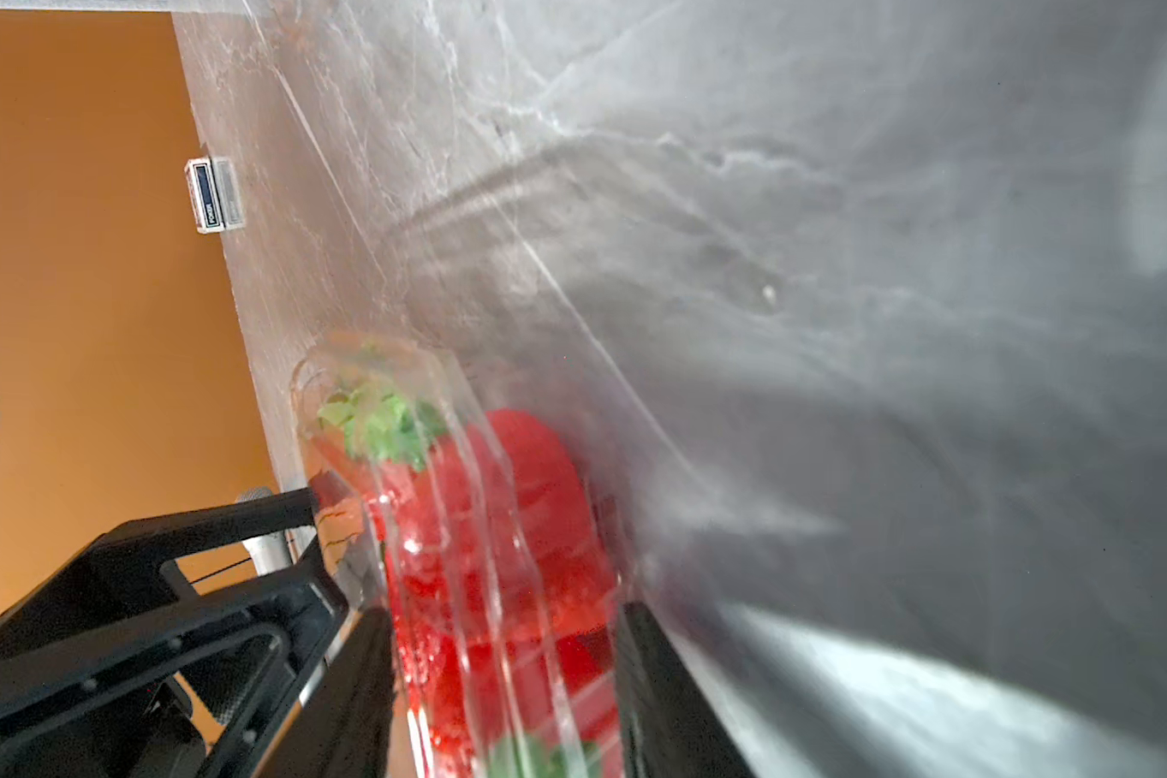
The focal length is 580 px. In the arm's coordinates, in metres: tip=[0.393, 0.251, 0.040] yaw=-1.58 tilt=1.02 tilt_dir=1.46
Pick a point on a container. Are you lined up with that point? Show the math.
Container: pixel (484, 572)
Spot straight below the gripper: (633, 567)
Error right in the picture ~ -0.013 m
Error up in the picture ~ 0.001 m
Picture right, in the arm's axes = (cos(yaw), sin(yaw)) = (cos(-1.58), sin(-1.58)) = (-0.009, -1.000)
Picture up, in the arm's axes = (-sin(yaw), cos(yaw)) = (1.000, -0.009)
Move = error right * picture right + error up * picture up = -0.013 * (-0.009, -1.000) + 0.001 * (1.000, -0.009) = (0.001, 0.013) m
Target = tip + move = (0.393, 0.251) + (0.001, 0.013) = (0.394, 0.264) m
Distance to move = sqrt(0.001**2 + 0.013**2) = 0.013 m
Lined up (within 0.02 m)? 0.013 < 0.02, so yes
